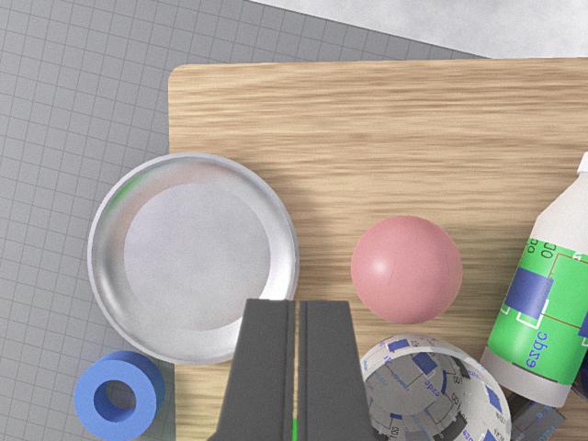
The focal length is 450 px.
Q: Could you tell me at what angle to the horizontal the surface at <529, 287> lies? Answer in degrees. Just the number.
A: 63
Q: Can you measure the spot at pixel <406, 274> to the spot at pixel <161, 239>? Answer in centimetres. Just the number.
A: 17.8
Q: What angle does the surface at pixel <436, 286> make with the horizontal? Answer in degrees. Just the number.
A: 22
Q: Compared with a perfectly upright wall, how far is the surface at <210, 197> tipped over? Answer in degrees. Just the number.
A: 90
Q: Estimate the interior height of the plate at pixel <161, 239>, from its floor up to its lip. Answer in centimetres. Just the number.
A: 1.2
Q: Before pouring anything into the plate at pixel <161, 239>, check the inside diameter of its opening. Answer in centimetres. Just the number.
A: 14.6
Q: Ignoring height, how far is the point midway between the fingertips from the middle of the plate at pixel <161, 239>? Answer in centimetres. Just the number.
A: 8.6
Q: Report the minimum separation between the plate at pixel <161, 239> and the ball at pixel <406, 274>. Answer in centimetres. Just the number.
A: 3.7
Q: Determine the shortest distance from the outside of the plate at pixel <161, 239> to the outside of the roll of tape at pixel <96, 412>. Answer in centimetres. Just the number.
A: 1.2
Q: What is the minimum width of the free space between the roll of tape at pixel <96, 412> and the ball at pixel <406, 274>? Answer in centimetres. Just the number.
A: 16.2
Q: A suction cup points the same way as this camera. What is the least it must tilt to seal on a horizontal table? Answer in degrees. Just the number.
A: 5
